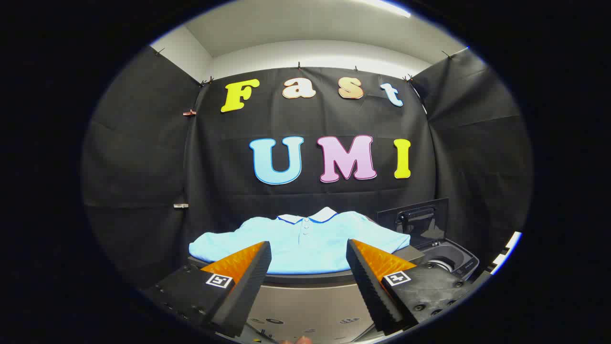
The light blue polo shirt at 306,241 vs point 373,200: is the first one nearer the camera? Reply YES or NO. YES
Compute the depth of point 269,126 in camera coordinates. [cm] Estimated at 87.6 centimeters.
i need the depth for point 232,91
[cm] Somewhere near 85.0 centimeters.
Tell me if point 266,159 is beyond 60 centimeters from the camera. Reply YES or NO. YES
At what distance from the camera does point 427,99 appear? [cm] Roughly 89.3 centimeters from the viewpoint.
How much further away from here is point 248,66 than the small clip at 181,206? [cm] Roughly 19.3 centimeters farther from the camera.
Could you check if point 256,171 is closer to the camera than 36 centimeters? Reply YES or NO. NO
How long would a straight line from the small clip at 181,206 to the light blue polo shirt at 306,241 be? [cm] It's about 86.4 centimeters.
